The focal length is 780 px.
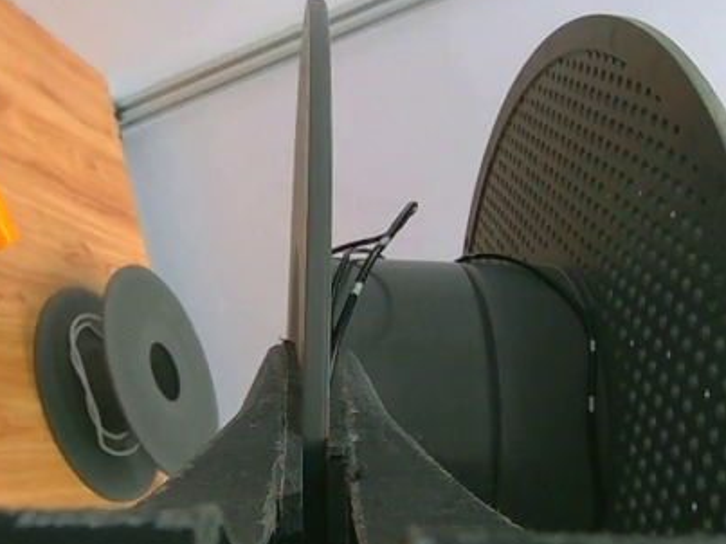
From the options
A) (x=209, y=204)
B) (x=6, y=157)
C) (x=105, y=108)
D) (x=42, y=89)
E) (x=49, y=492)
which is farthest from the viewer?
(x=209, y=204)

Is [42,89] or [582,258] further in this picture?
[42,89]

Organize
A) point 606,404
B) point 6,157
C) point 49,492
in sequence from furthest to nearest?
point 6,157
point 49,492
point 606,404

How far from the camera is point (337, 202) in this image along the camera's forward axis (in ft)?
3.110

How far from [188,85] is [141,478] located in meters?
0.527

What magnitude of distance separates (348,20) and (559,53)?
81.8cm

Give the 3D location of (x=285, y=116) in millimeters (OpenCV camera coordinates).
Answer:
(-99, -197, 985)

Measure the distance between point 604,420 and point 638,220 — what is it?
1.68 inches

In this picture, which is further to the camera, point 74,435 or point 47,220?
point 47,220

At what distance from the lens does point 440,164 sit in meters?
0.931

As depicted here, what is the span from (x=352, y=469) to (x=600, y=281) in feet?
0.324

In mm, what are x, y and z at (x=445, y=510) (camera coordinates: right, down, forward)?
(8, 24, 79)

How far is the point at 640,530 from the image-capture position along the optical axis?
0.148 m

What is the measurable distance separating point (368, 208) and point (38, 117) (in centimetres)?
38.3

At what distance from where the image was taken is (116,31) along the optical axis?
34.44 inches

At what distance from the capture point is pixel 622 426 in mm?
157

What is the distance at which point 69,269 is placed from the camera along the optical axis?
0.711 m

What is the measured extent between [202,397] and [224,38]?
465mm

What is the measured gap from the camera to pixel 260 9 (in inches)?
36.54

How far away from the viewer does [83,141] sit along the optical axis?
83.1 centimetres

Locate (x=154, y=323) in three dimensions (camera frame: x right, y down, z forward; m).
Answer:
(-0.188, 0.046, 0.690)

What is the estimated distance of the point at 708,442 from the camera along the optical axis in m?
0.129

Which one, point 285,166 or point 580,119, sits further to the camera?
point 285,166
